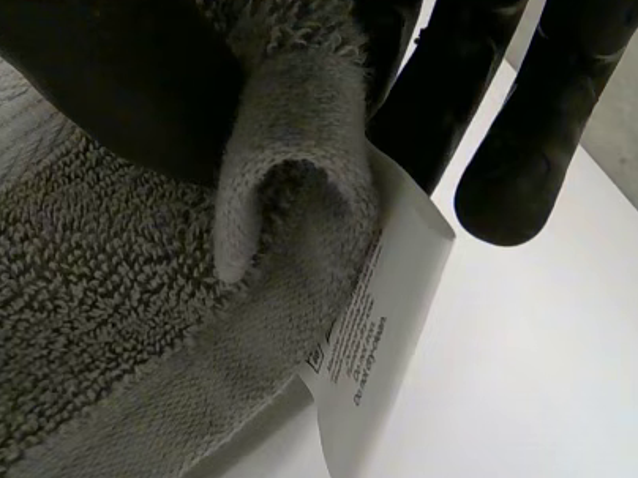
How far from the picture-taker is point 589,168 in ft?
1.83

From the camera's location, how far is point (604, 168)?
1.870 feet

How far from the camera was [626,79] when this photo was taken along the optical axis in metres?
0.54

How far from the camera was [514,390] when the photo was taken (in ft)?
0.98

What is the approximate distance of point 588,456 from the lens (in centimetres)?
30.4

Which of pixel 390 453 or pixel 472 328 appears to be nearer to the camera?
pixel 390 453

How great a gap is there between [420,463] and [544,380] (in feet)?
0.36

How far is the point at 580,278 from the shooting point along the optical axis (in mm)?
411

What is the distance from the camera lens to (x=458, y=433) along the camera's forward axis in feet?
0.85

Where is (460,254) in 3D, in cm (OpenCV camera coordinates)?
(7.7, 0.9, 34.0)

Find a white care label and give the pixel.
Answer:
(378, 333)

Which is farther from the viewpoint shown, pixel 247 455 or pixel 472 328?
pixel 472 328

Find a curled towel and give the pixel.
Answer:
[16,333]

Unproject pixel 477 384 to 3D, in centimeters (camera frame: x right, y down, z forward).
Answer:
(7.3, 6.7, 28.5)

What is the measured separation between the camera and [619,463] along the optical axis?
0.32 m

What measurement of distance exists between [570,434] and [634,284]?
199 millimetres

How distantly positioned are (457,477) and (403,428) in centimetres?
2.9

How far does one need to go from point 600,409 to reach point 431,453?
0.459ft
